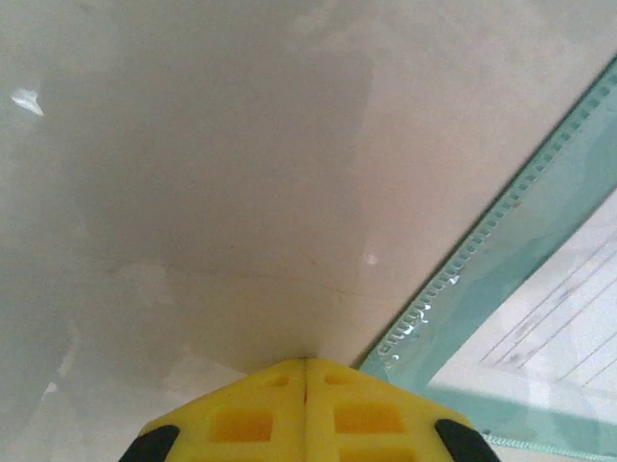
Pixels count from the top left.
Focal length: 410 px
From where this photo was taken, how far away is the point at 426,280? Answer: About 83mm
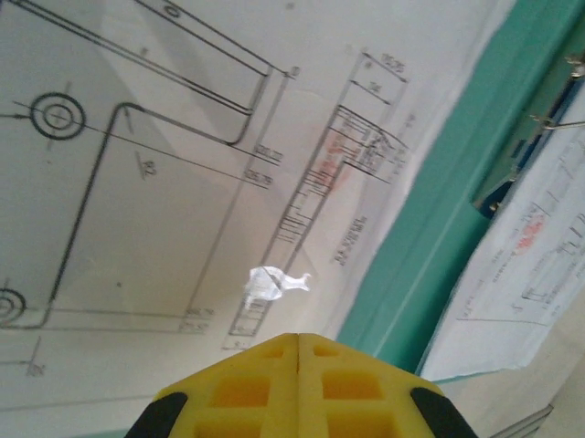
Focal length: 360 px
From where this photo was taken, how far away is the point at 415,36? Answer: About 99mm
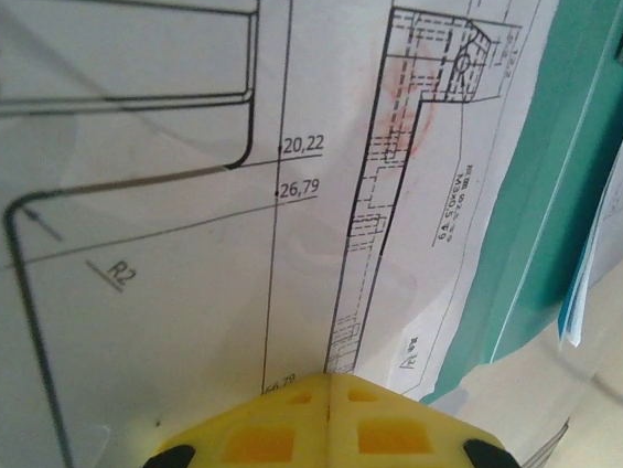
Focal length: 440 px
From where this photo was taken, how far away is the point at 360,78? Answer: About 61mm
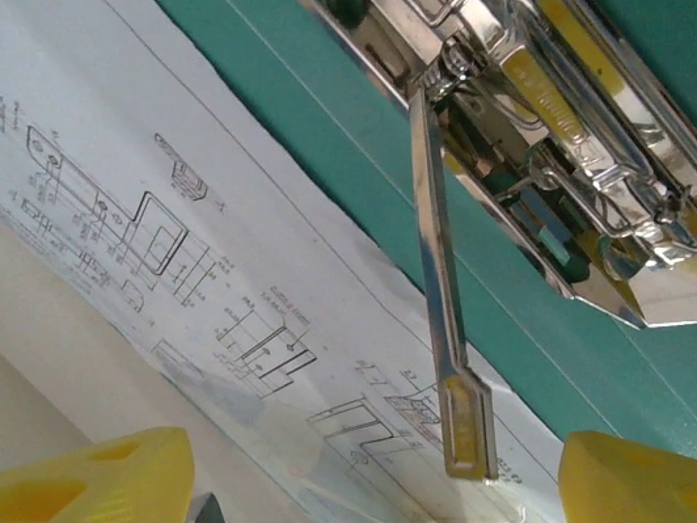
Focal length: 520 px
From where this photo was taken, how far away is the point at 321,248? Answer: About 147mm
